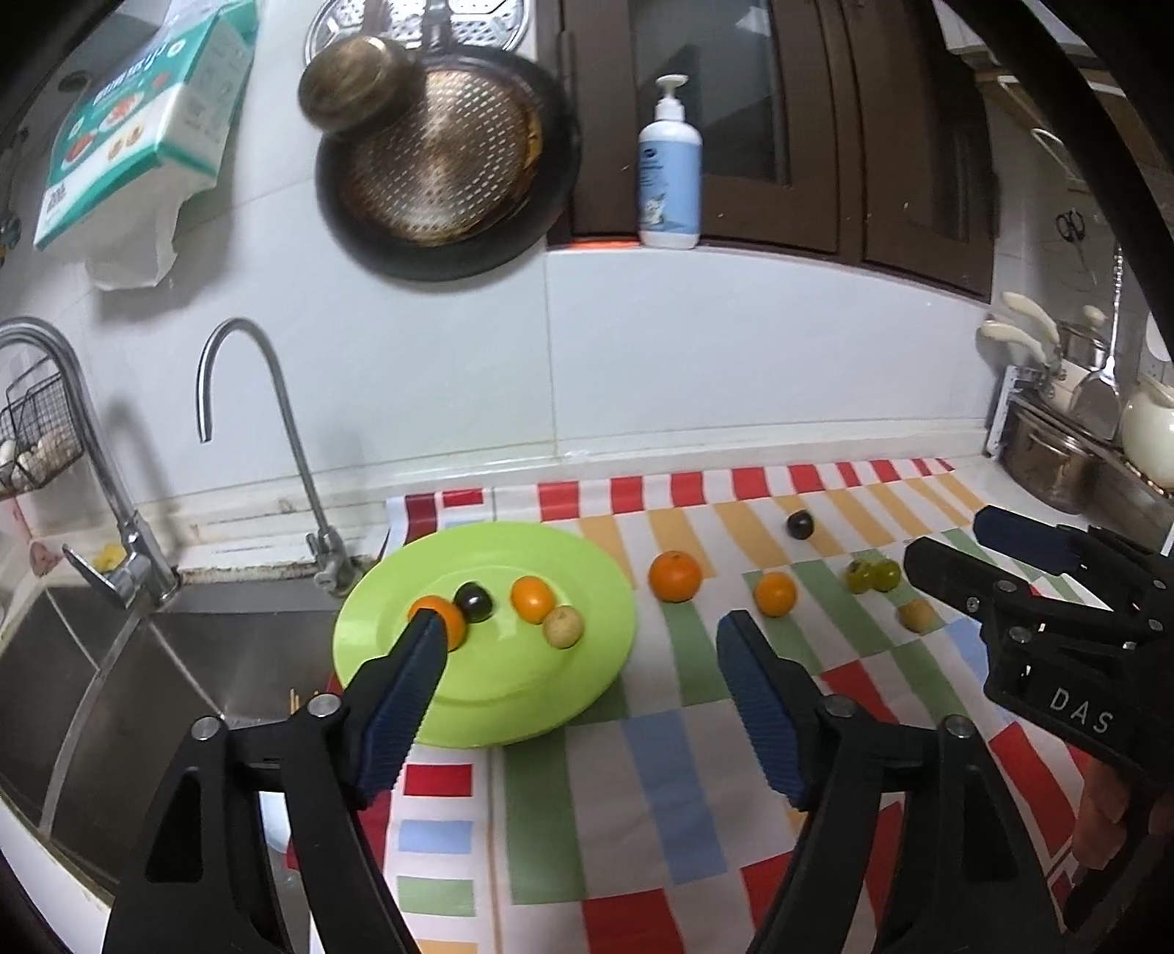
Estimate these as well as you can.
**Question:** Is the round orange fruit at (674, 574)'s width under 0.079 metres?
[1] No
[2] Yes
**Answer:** [2]

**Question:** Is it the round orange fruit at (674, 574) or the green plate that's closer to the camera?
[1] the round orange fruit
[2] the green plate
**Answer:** [2]

